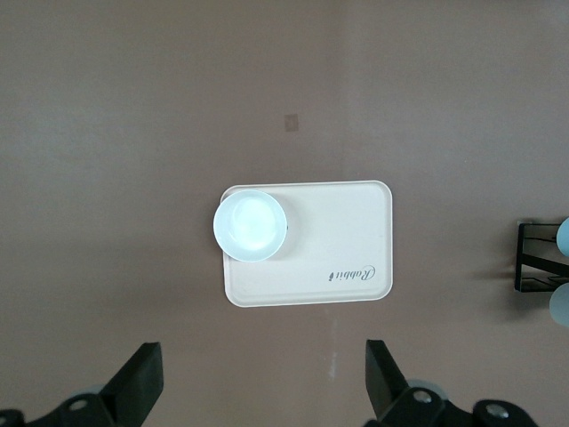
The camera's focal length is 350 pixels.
Of point (59, 18) and point (544, 385), the lower depth value goes to point (59, 18).
Point (80, 38) sits 57 cm from the camera.
Point (326, 259) sits 63 cm from the camera.
The camera sees point (313, 97) at a depth of 60 cm.
Between point (80, 38) and point (544, 385), the distance is 107 cm.
